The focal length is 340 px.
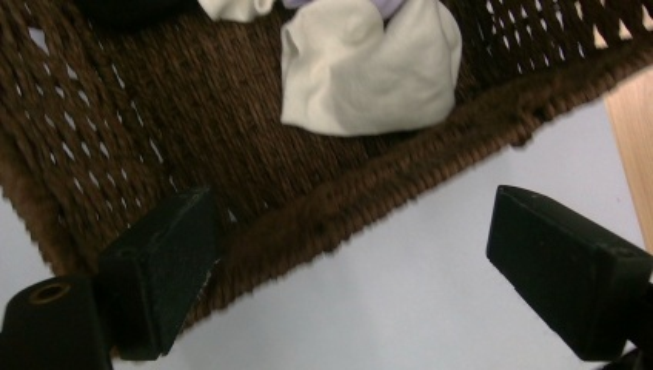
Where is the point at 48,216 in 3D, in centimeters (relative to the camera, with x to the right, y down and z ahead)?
(-9.3, 1.1, 11.1)

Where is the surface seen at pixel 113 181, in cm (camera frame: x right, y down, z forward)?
(-10.0, -0.2, 15.6)

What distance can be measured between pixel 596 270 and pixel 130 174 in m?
0.19

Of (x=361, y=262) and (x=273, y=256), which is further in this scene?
(x=361, y=262)

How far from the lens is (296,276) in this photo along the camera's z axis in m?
0.24

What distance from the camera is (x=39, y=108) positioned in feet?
0.43

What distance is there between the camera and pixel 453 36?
0.22m

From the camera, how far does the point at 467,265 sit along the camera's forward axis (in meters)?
0.26

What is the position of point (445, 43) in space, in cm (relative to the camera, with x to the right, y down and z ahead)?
(6.8, -8.0, 19.0)

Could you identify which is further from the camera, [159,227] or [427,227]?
[427,227]

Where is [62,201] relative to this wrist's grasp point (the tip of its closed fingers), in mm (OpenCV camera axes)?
(-104, -1, 8)

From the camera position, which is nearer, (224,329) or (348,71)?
(348,71)

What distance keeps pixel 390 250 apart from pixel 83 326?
21.6 cm

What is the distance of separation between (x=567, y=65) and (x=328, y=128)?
143mm

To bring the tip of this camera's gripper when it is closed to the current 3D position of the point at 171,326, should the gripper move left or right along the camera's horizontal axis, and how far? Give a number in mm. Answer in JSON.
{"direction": "left", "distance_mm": 41}

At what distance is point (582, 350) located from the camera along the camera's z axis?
0.215 ft

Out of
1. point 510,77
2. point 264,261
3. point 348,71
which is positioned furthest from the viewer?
point 510,77

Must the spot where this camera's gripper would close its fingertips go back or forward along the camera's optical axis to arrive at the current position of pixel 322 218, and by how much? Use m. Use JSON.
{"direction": "forward", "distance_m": 0.027}

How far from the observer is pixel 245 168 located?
0.22 meters

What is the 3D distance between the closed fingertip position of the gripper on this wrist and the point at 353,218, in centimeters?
1.0

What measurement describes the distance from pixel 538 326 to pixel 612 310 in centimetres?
26.1

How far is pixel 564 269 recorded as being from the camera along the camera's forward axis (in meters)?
0.07

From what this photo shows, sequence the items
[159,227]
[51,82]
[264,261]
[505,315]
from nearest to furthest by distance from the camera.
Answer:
[159,227]
[264,261]
[51,82]
[505,315]

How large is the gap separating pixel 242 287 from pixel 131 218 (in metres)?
0.08

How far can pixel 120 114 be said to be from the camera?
7.93 inches

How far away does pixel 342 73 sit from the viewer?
0.21 meters
